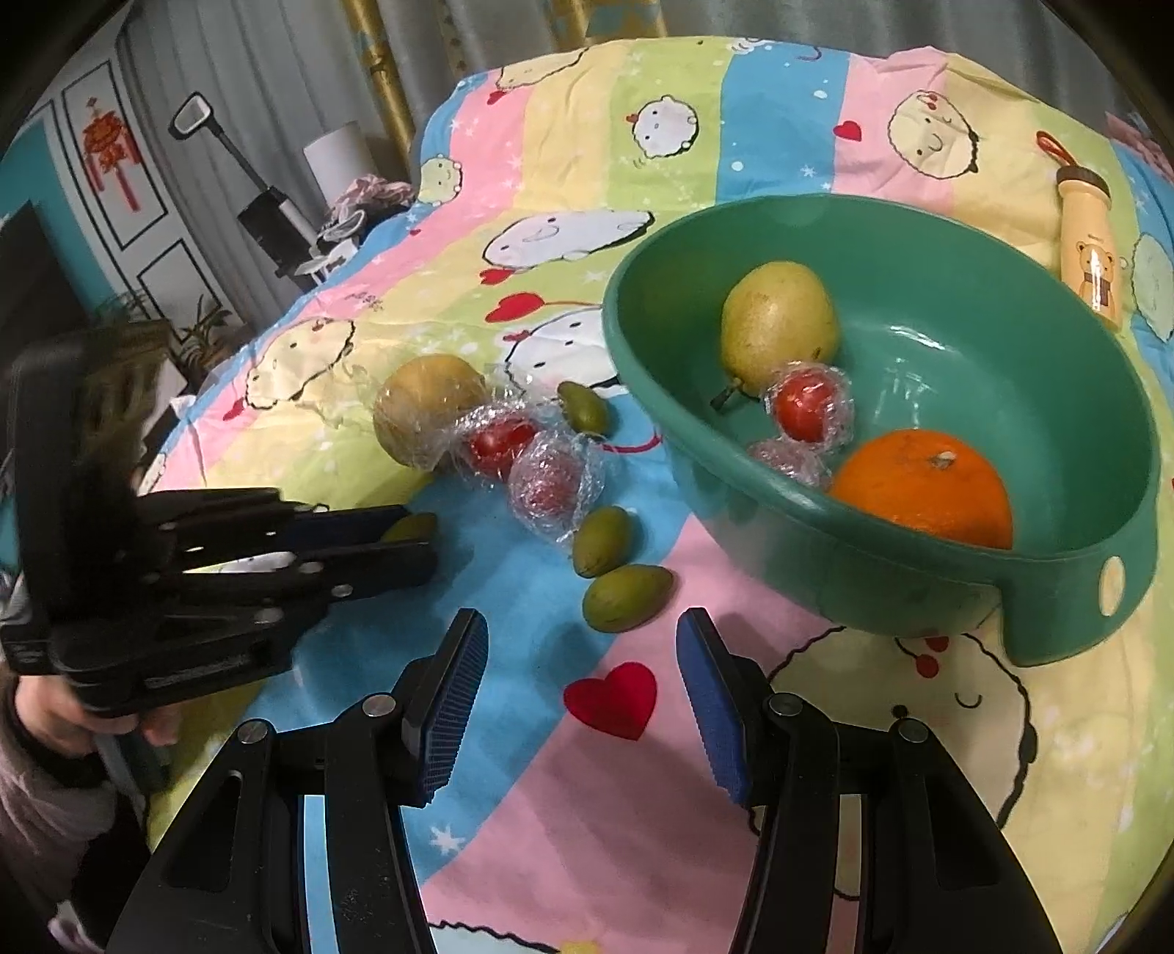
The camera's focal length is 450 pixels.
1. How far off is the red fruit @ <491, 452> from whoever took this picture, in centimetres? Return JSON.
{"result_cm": 17.5}
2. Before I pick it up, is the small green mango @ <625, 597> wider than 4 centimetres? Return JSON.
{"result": false}
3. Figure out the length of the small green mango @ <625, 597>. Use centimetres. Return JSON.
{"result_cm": 3.2}
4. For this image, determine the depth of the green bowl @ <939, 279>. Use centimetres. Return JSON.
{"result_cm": 15.1}
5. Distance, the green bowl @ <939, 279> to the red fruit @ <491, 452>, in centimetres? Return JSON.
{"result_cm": 23.2}
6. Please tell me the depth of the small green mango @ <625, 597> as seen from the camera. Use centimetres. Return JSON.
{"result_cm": 13.7}
